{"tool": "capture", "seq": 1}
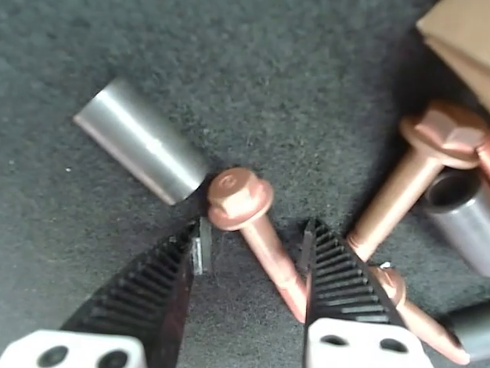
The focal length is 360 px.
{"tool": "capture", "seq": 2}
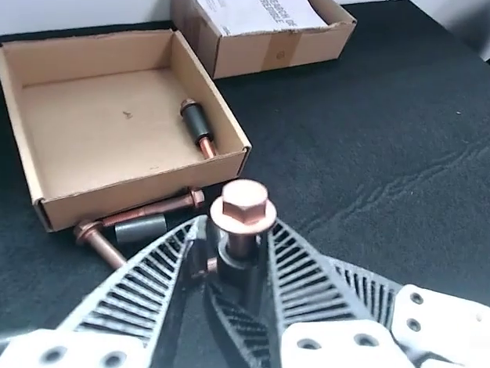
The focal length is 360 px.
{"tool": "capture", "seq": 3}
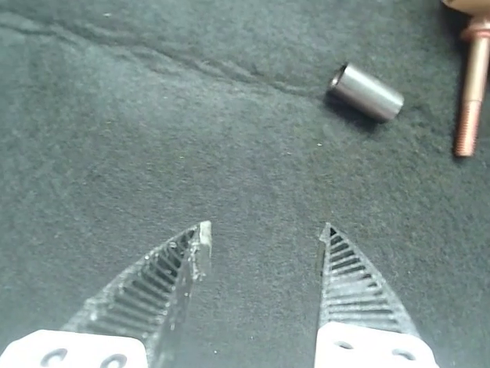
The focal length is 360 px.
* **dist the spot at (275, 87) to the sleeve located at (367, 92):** 4.4 cm.
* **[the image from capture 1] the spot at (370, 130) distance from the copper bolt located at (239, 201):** 3.9 cm.
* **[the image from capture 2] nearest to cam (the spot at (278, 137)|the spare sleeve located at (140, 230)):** The spare sleeve located at (140, 230).
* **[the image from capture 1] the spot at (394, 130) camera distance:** 9.1 cm.
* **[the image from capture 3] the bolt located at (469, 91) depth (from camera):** 19.1 cm.
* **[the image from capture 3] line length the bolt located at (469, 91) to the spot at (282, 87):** 10.0 cm.
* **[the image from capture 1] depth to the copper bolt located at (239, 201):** 9.7 cm.
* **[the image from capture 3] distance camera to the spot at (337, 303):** 9.1 cm.
